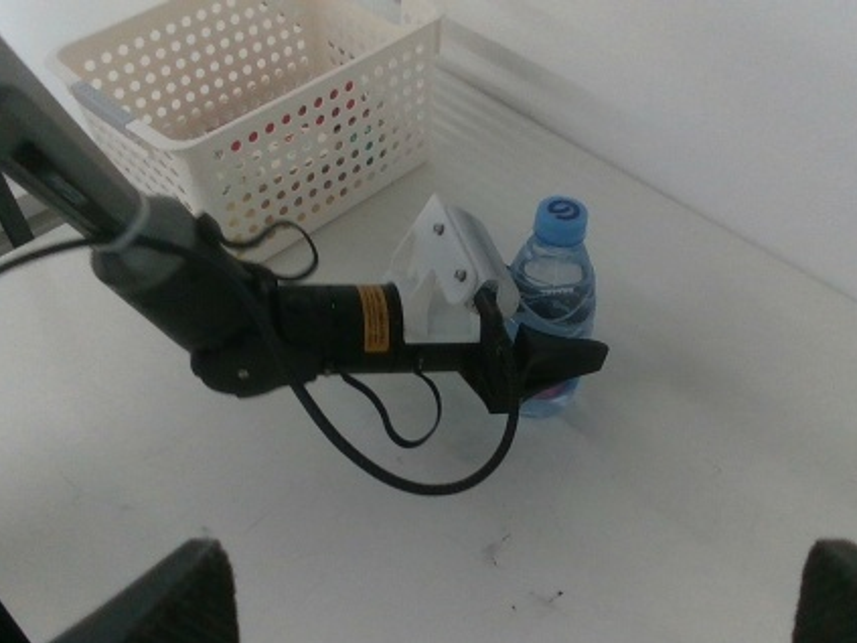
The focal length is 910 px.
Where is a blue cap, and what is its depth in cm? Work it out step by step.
Position in the image: (560, 213)
Endpoints: (535, 222), (586, 222)
Size in the image = 586 − 535 = 51 px
Physical size ≈ 3.0 cm
Depth = focal length × physical size ÷ size in the image = 910 × 3.0 ÷ 51 = 53.5 cm
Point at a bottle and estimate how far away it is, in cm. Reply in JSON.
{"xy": [552, 266], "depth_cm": 56.5}
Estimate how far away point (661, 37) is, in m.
0.75
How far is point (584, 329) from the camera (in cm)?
60.1
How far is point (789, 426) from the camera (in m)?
0.67
